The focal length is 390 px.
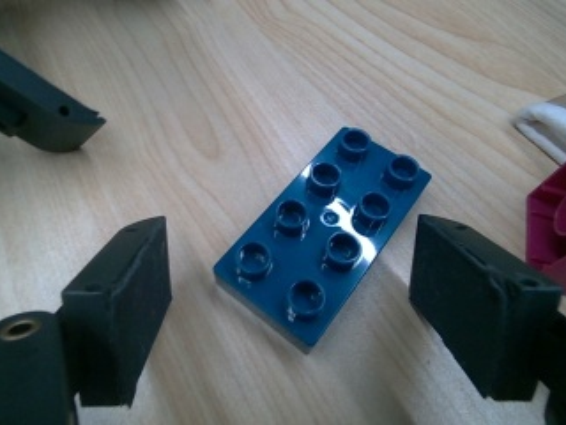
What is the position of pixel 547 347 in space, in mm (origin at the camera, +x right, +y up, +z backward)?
(42, -21, -63)

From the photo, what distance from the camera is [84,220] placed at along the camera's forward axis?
112mm

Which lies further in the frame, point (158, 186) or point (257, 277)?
point (158, 186)

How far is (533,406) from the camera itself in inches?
3.22

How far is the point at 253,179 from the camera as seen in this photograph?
0.12 m

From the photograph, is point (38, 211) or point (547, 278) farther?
point (38, 211)

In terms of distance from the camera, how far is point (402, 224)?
119mm

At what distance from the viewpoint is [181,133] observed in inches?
5.20

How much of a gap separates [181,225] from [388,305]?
0.06 metres

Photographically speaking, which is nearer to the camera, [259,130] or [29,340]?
[29,340]

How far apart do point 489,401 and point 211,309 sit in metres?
0.07

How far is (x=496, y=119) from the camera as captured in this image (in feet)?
0.47

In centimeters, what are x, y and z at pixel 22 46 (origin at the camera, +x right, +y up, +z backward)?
(-10.8, 6.8, -15.1)

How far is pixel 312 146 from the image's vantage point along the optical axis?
0.13 meters

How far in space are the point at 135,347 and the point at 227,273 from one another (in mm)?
34

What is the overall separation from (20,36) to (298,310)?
16.3 centimetres

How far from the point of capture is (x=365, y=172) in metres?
0.12

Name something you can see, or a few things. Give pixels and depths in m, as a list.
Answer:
- dark blue flat brick (322, 234): 0.104 m
